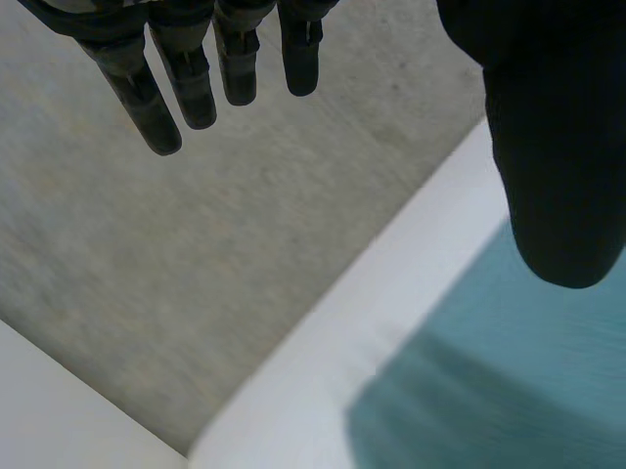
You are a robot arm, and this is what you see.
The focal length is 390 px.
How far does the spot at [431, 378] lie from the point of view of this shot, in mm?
324 mm
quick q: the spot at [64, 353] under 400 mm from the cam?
No
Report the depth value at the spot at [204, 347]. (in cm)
59.1 cm
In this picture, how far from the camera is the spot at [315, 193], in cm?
62.1 cm
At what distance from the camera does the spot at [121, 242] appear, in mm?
561 mm
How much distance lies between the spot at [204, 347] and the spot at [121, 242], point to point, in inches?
7.9 in
